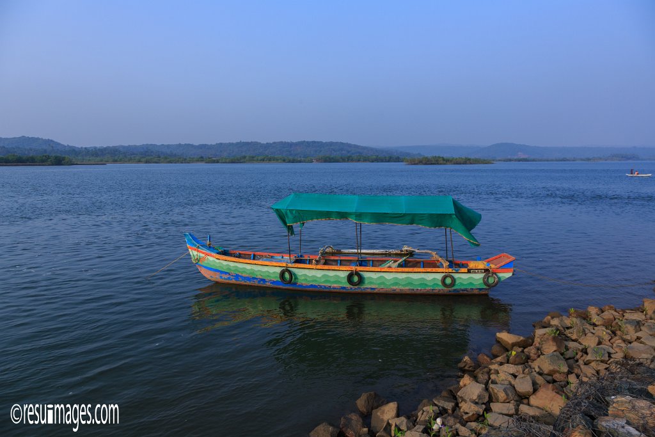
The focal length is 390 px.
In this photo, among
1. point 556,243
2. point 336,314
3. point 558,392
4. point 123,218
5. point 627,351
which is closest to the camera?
point 558,392

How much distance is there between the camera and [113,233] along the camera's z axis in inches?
1057

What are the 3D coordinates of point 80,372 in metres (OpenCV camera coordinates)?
(-6.75, 4.19, 10.58)

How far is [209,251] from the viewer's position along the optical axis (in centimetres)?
1706

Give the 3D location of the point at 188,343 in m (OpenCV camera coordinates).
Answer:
(-4.37, 3.94, 12.17)

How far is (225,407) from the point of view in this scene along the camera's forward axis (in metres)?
9.25

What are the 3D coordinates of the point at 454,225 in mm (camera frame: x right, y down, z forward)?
(5071, 281, 15469)

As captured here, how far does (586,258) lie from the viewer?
21.4m

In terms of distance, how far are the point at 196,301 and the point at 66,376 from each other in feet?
18.4

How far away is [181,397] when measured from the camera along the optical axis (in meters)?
9.59

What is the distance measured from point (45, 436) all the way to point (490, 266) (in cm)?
1482

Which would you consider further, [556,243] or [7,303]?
[556,243]

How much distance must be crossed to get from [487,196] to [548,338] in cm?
4536

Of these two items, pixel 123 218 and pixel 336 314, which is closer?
pixel 336 314

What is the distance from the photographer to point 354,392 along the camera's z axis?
9883 mm

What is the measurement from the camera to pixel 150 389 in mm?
9875

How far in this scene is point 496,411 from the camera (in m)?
8.05

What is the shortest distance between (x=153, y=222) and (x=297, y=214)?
19.6 m

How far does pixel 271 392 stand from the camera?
9.91 meters

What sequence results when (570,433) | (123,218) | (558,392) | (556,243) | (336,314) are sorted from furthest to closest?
1. (123,218)
2. (556,243)
3. (336,314)
4. (558,392)
5. (570,433)

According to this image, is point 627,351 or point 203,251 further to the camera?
point 203,251

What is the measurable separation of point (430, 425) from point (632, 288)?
568 inches

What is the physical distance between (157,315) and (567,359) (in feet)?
42.9
